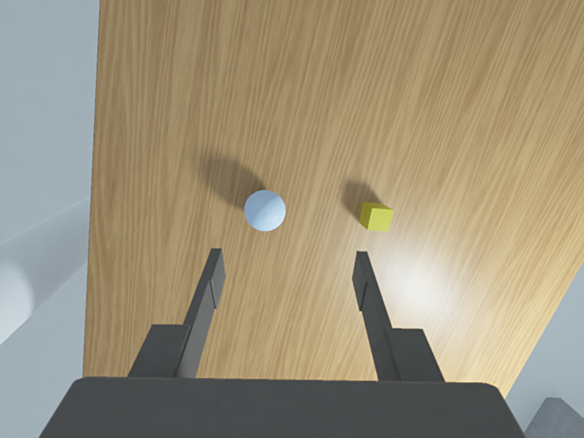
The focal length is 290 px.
which one is more distant pixel x=507, y=324 or pixel x=536, y=37
1) pixel x=536, y=37
2) pixel x=507, y=324
2
ok so pixel x=391, y=13 and pixel x=577, y=112, which one is further away from the camera in this shot
1) pixel x=577, y=112
2) pixel x=391, y=13
1
Distance of the cube at x=375, y=216 from the lens?
1) 94.6 centimetres
2) 44.4 centimetres
3) 64.8 centimetres
4) 30.5 centimetres
4
Please report the distance between the lens and the ball at x=264, y=210.
1) 26.7 centimetres
2) 52.7 centimetres
1
how far apart the ball at x=264, y=210 and pixel x=577, y=112
1) 109.5 centimetres
2) 63.7 centimetres
3) 37.0 centimetres
4) 188.4 centimetres
3
Which is at less depth: pixel x=38, y=38 or pixel x=195, y=297?
1) pixel x=38, y=38
2) pixel x=195, y=297
2
From the camera, how far is pixel x=29, y=354?
1) 126.9 centimetres
2) 203.1 centimetres
3) 520.1 centimetres
4) 325.0 centimetres
1
Between pixel x=29, y=354 and the cube at x=375, y=216, what's the distance?
1) 91.6 centimetres
2) 302.5 centimetres
3) 166.5 centimetres
4) 549.7 centimetres
3
